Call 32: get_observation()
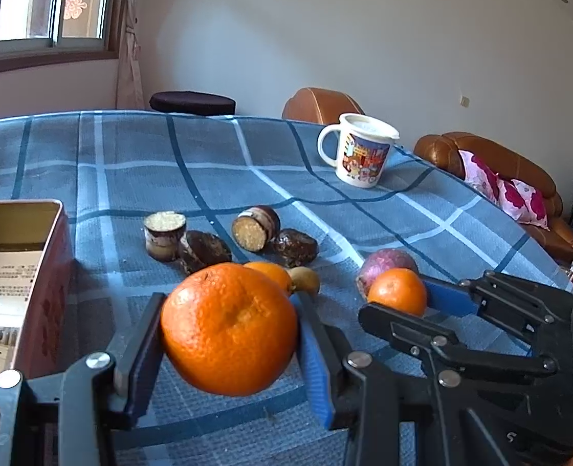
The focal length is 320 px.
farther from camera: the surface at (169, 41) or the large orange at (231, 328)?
the surface at (169, 41)
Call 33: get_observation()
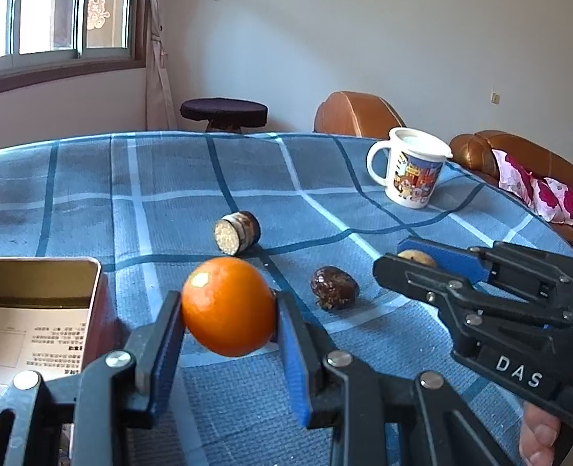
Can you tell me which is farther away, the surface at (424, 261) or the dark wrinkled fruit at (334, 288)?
the dark wrinkled fruit at (334, 288)
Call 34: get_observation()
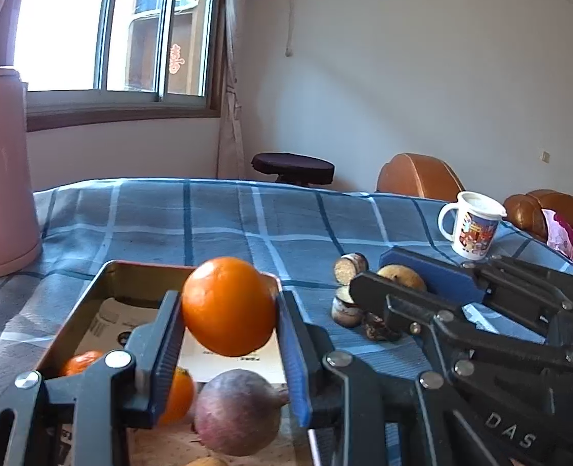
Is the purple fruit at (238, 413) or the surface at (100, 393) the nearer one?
the surface at (100, 393)
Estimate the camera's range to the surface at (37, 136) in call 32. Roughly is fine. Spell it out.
twenty-nine centimetres
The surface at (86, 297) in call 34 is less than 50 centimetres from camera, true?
yes
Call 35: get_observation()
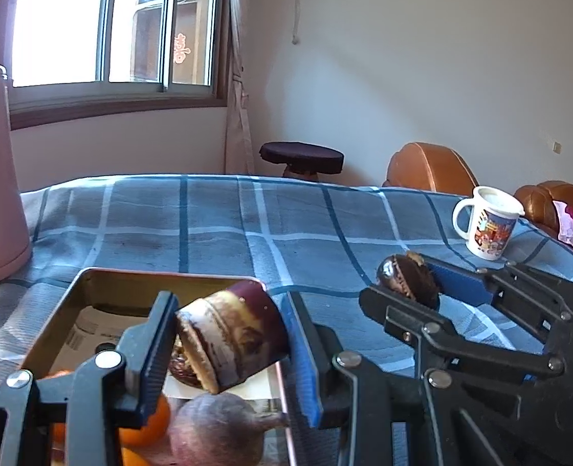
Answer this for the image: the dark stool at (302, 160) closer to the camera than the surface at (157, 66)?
no
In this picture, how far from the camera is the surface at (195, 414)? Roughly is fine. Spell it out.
thirteen centimetres
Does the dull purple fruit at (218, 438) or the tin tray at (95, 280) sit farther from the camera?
the tin tray
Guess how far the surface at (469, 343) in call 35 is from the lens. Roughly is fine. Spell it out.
eleven centimetres
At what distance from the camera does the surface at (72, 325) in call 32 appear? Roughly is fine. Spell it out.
fifteen centimetres
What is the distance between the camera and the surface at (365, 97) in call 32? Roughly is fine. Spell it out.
two hundred thirty-eight centimetres
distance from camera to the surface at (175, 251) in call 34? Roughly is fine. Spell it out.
thirty-six centimetres
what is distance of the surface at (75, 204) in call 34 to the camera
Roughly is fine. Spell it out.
thirty-seven centimetres
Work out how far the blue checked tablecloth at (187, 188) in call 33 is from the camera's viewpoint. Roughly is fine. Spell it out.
thirty-four centimetres
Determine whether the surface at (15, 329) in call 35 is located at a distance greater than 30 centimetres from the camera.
no
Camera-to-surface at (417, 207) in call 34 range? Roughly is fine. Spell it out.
fifty-six centimetres
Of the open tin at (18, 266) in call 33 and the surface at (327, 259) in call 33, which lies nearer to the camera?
the open tin at (18, 266) in call 33
